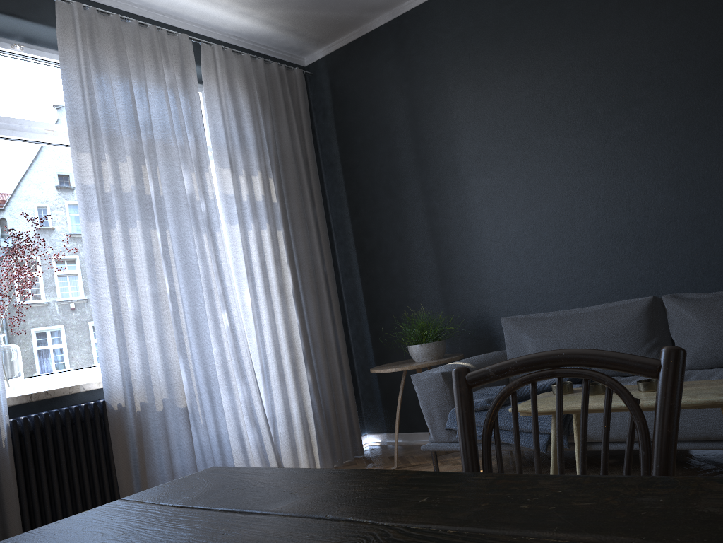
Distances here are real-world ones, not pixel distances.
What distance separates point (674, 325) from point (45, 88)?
354cm

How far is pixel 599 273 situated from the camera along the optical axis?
357 centimetres

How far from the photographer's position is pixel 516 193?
3859 millimetres

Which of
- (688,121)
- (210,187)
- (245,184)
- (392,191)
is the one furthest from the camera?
(392,191)

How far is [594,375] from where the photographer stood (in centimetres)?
82

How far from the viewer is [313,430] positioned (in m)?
3.98

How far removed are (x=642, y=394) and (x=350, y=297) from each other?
9.79ft

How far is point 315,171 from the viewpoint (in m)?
4.44

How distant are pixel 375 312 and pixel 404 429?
0.87 m

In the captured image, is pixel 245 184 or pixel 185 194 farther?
pixel 245 184

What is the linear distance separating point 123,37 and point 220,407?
211 cm

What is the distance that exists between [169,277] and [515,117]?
7.41 feet

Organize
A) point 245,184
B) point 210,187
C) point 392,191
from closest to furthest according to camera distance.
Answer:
point 210,187 → point 245,184 → point 392,191

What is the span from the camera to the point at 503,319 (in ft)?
11.9

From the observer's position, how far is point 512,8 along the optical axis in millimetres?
3813

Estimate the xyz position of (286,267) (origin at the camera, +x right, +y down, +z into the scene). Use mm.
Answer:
(-486, -90, 4048)

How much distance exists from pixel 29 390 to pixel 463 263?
2614 millimetres

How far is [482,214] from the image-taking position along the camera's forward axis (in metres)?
4.01

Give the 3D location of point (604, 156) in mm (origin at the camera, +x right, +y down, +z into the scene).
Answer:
(1367, -701, 3519)

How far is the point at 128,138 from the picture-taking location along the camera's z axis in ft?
11.0

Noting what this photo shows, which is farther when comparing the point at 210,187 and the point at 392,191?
the point at 392,191

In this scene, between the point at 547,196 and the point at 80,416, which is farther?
the point at 547,196

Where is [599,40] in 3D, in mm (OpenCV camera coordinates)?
(1333, -1346, 3503)
